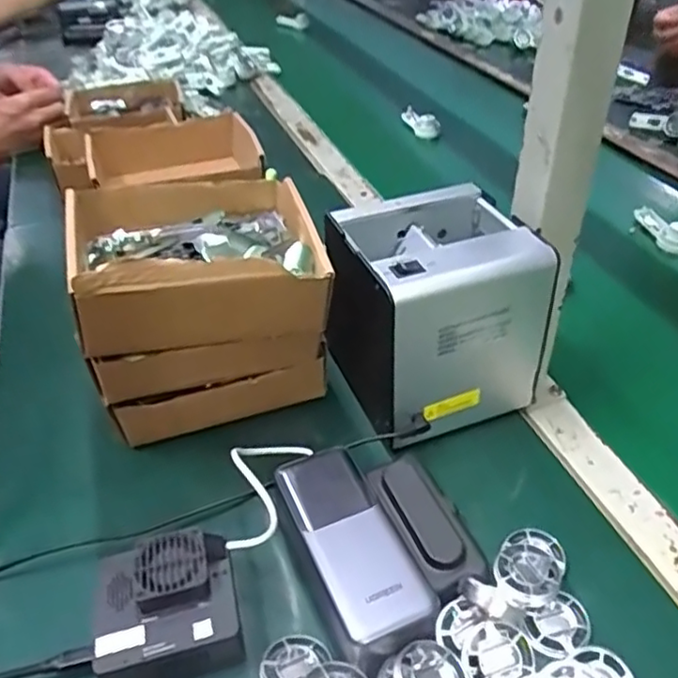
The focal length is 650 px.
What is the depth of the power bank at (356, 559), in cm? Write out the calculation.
Edge pixels: (315, 454), (399, 630)
True size ~ 11.9 cm
Size in pixels = sqrt((399 - 315)**2 + (630 - 454)**2) = 195 px
Depth = focal length * true size / size in pixels = 650 * 11.9 / 195 = 39.7 cm
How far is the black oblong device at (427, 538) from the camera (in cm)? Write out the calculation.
Edge pixels: (375, 468), (454, 597)
True size ~ 9.9 cm
Size in pixels = sqrt((454 - 375)**2 + (597 - 468)**2) = 151 px
Depth = focal length * true size / size in pixels = 650 * 9.9 / 151 = 42.6 cm
